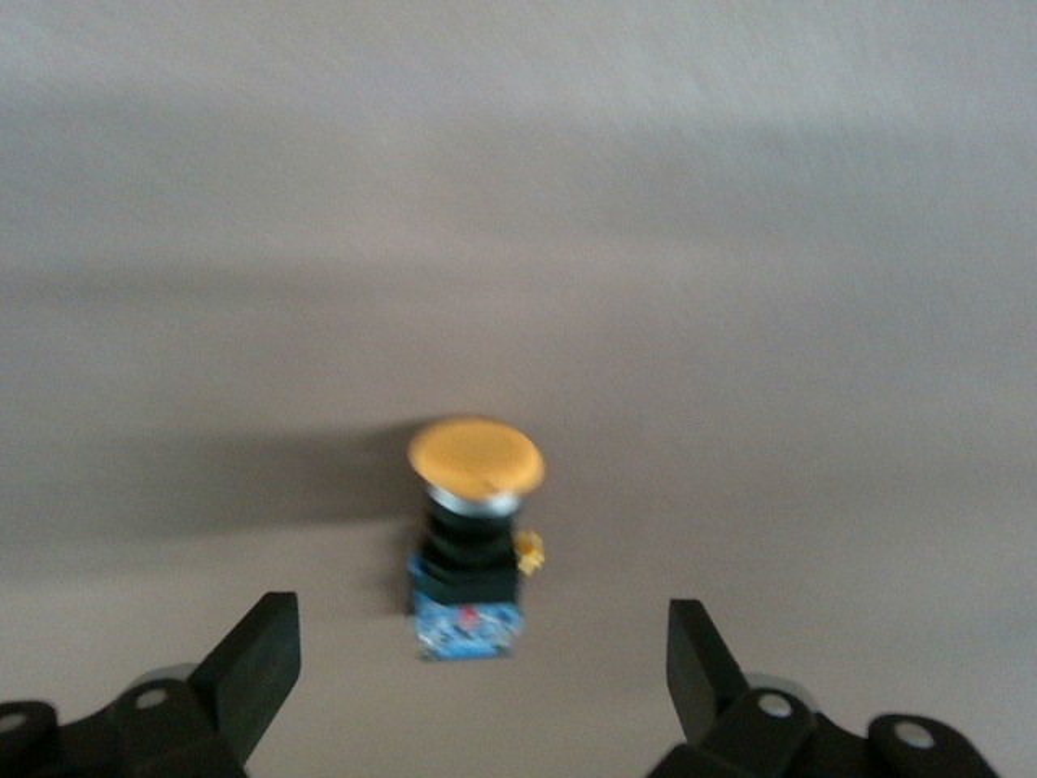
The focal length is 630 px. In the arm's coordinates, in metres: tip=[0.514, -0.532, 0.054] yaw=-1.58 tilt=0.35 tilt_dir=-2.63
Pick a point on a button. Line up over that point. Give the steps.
Button: pixel (473, 529)
Going straight down, the gripper lands at: (471, 559)
Error right in the image ~ 0.001 m
Error up in the image ~ 0.011 m
Image right, in the arm's axes = (cos(yaw), sin(yaw)) = (cos(-1.58), sin(-1.58)) = (-0.009, -1.000)
Image up, in the arm's axes = (-sin(yaw), cos(yaw)) = (1.000, -0.009)
Move = error right * image right + error up * image up = 0.001 * (-0.009, -1.000) + 0.011 * (1.000, -0.009) = (0.011, -0.001) m
Goal = tip + move = (0.514, -0.532) + (0.011, -0.001) = (0.525, -0.533) m
Distance to move = sqrt(0.011**2 + (-0.001)**2) = 0.011 m
Lined up already (within 0.02 m)? 0.011 < 0.02, so yes
